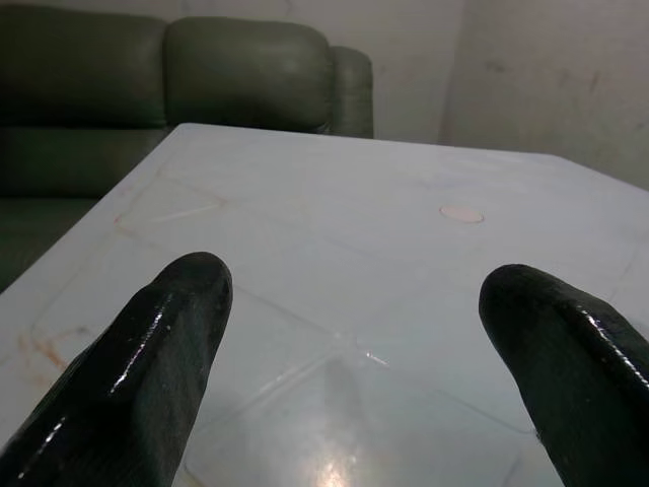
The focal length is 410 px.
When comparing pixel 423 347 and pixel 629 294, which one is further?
pixel 629 294

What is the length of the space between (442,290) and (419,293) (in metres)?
0.021

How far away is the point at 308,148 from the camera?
776 millimetres

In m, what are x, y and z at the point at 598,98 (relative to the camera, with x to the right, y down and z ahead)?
(0.631, -0.327, 0.969)

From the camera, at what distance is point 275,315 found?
27.3 centimetres

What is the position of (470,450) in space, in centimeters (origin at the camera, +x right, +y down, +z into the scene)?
(6.5, 9.9, 19.1)

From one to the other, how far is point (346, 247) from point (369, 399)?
7.08 inches

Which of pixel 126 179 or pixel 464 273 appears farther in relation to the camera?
pixel 126 179

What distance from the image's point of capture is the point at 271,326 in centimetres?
26.1

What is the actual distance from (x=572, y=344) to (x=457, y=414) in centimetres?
15.9

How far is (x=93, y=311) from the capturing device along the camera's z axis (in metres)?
0.256

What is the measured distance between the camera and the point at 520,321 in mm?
86

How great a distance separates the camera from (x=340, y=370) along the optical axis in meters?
0.231

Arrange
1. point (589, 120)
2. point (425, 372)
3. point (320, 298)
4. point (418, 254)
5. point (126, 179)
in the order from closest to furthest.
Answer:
point (425, 372)
point (320, 298)
point (418, 254)
point (126, 179)
point (589, 120)

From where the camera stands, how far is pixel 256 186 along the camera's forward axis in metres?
0.505

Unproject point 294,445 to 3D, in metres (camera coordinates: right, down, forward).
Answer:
(-0.016, 0.093, 0.184)

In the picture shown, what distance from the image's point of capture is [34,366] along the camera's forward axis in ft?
0.688

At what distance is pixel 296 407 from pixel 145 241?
217mm

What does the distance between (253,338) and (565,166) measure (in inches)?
29.64

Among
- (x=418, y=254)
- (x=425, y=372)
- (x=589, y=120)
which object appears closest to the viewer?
(x=425, y=372)

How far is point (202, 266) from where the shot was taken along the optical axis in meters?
0.090

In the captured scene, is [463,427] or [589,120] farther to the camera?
[589,120]

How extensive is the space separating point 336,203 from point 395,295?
0.194 meters
